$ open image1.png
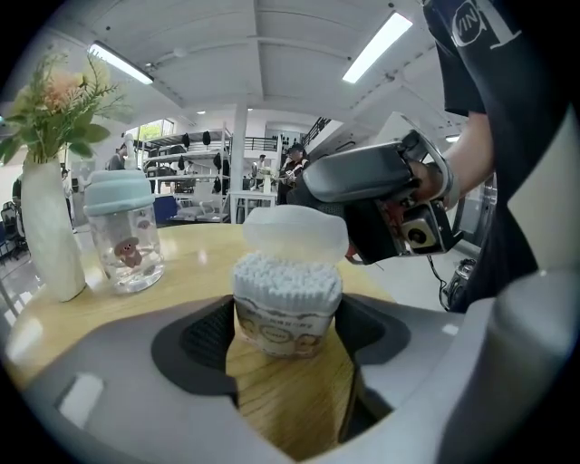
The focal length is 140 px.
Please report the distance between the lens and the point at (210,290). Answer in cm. 15 cm
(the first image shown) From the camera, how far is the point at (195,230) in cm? 36 cm
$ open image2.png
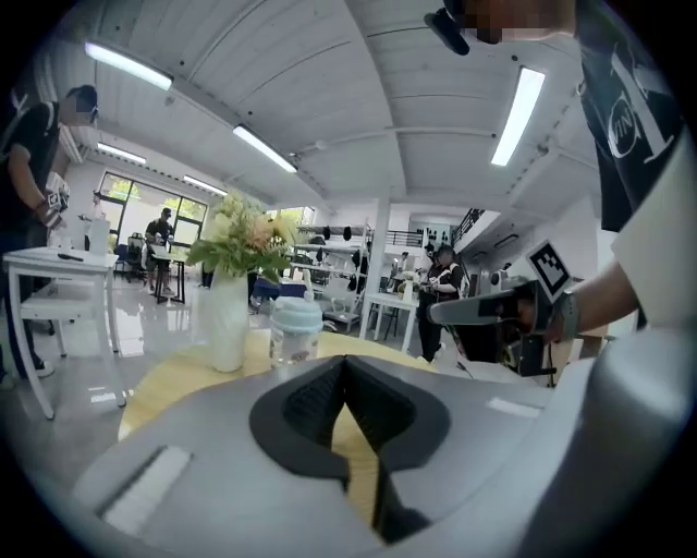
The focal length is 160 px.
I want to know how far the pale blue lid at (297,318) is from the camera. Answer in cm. 26 cm
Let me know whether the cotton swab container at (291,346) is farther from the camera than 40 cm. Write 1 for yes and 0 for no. 0
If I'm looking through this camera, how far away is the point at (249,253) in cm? 23 cm
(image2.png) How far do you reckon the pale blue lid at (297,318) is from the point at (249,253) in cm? 13 cm
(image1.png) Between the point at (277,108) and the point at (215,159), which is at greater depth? the point at (277,108)
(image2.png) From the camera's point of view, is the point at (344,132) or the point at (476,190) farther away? the point at (476,190)
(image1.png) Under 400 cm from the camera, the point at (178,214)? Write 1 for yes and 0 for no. 1
